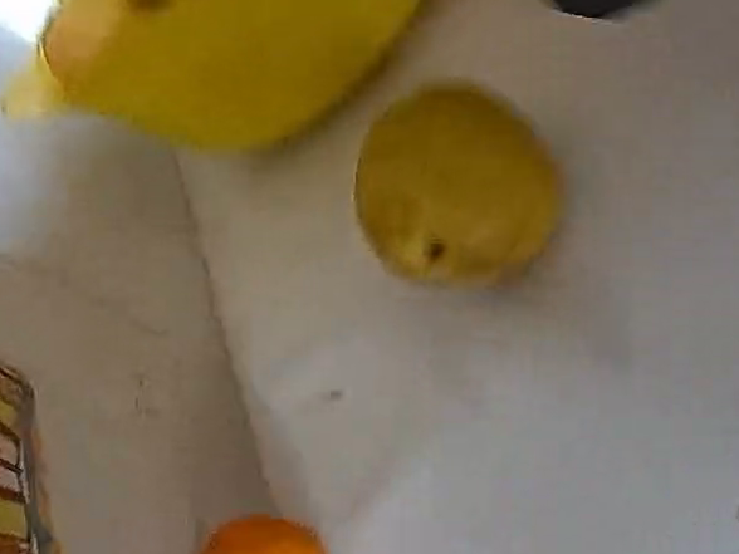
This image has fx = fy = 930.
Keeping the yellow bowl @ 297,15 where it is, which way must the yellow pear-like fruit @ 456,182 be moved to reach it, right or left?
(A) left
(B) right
A
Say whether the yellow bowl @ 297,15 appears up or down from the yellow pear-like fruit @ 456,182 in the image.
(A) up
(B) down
A
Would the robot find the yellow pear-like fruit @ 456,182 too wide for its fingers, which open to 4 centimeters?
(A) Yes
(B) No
A
